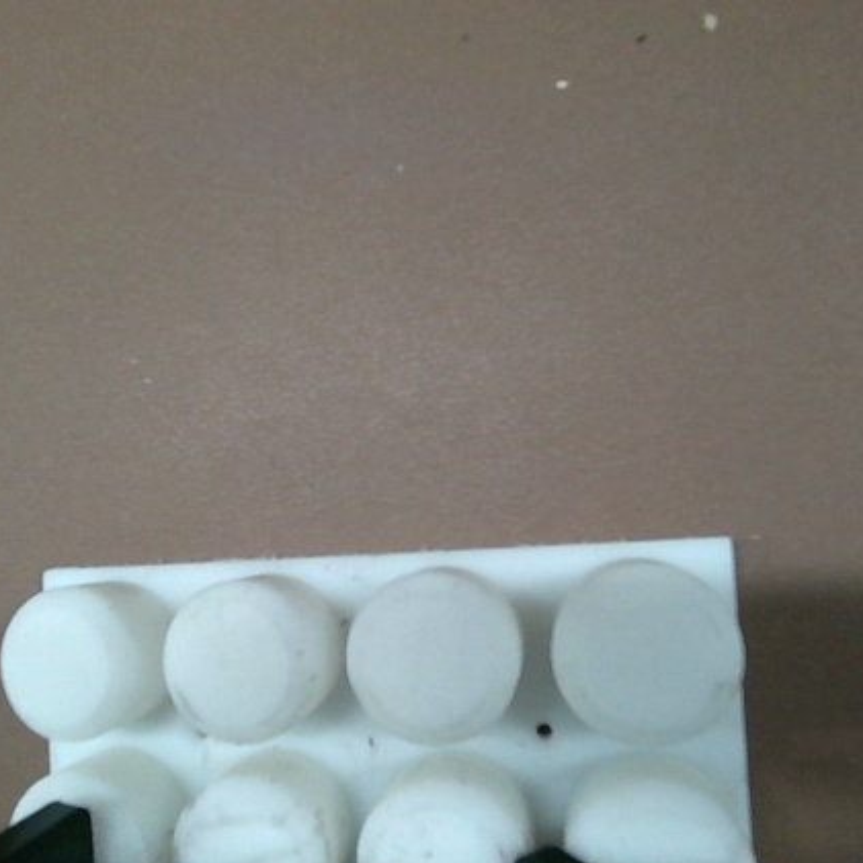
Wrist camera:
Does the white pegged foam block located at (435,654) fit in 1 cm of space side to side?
nope

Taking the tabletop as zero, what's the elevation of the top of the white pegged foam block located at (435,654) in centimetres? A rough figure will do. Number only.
3

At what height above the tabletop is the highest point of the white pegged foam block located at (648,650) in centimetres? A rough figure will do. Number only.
3

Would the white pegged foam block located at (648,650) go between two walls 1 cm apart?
nope

